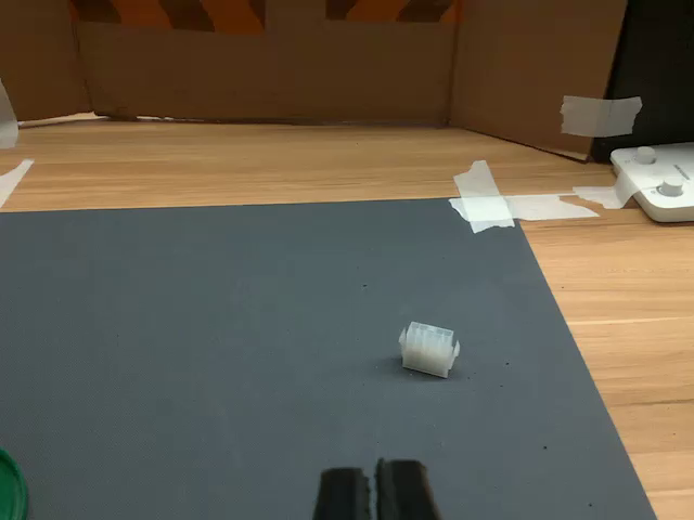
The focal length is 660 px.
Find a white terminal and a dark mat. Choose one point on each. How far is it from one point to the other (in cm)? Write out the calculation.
White terminal: pixel (429, 350), depth ≈ 33.6 cm
Dark mat: pixel (217, 348), depth ≈ 36.3 cm
Gap across the image ≈ 11.4 cm
Depth gap = 36.3 - 33.6 = 2.7 cm
Total distance = √(gap across the image² + depth gap²) = √(11.4² + 2.7²) = 11.7 cm
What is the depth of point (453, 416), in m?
0.324
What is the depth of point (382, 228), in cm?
45.4
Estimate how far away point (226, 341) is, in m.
0.367
